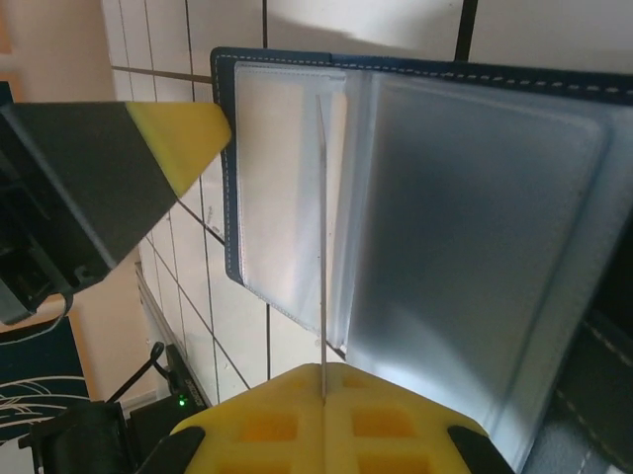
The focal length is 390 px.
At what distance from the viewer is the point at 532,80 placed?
77mm

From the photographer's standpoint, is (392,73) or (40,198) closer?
(392,73)

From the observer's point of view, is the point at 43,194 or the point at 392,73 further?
the point at 43,194

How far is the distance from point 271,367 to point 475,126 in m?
0.189

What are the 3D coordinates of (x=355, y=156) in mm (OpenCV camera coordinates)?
(12, -26, 120)

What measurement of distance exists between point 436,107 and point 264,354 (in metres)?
0.186

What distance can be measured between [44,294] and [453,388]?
14.1 cm

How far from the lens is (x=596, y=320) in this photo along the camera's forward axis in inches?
2.92

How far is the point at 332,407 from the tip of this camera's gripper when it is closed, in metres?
0.025

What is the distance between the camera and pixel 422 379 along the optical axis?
0.115 m

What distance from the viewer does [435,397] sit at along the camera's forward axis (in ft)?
0.363

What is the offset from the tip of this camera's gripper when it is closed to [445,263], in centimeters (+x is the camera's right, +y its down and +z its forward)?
(3.1, -2.9, 0.6)

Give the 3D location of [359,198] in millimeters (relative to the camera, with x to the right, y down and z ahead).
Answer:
(14, -13, 124)

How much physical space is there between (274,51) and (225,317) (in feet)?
0.666

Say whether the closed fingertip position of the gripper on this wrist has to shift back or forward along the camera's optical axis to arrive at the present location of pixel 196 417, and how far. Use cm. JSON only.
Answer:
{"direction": "back", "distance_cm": 2.5}

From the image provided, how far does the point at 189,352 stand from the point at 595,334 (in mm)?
414

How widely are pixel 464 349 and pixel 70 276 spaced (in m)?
0.134

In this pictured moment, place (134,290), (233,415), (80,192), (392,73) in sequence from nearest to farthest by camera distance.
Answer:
(233,415)
(392,73)
(80,192)
(134,290)

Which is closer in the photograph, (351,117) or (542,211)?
(542,211)

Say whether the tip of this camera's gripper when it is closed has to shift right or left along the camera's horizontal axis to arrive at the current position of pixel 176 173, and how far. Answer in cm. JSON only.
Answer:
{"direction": "left", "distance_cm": 5.2}

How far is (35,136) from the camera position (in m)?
0.117

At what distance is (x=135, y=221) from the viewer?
137mm

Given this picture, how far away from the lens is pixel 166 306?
0.487m

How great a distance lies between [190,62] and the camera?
0.243 m

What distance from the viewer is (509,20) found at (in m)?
0.081

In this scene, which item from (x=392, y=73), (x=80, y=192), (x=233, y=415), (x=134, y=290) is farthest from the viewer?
(x=134, y=290)

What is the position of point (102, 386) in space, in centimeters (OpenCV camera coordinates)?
(-38.9, 26.5, 70.5)
